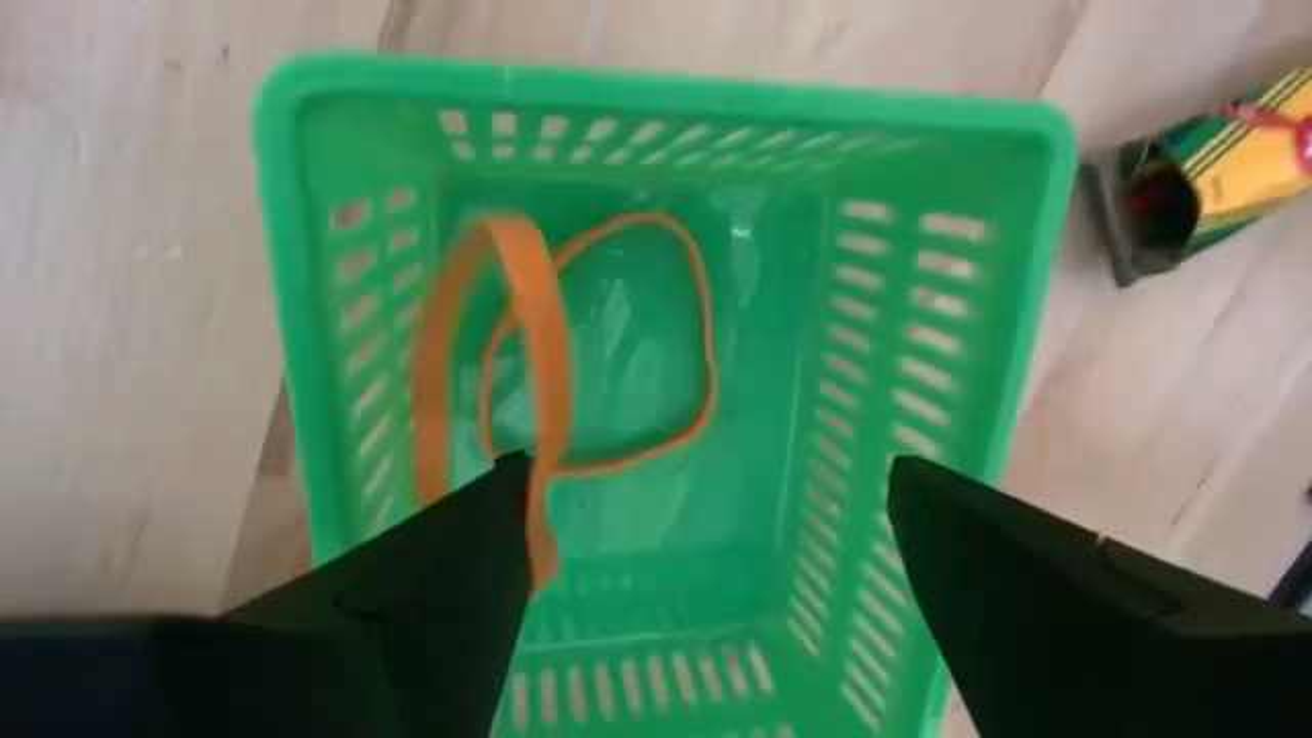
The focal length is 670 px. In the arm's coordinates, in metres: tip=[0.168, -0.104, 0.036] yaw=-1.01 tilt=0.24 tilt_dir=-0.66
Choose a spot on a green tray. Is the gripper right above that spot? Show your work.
Green tray: pixel (657, 113)
Going straight down, the gripper lands at: (658, 401)
Gap right in the picture ≈ -0.012 m
Gap up in the picture ≈ 0.057 m
Picture right, in the arm's axes = (cos(yaw), sin(yaw)) = (cos(-1.01), sin(-1.01)) = (0.532, -0.847)
Picture up, in the arm's axes = (-sin(yaw), cos(yaw)) = (0.847, 0.532)
Move = gap right · picture right + gap up · picture up = -0.012 · (0.532, -0.847) + 0.057 · (0.847, 0.532) = (0.042, 0.040) m
Goal = tip + move = (0.168, -0.104) + (0.042, 0.040) = (0.210, -0.064) m
Distance to move = √(0.042² + 0.040²) = 0.058 m
Lined up (within 0.02 m)? 0.058 ≥ 0.02, so no
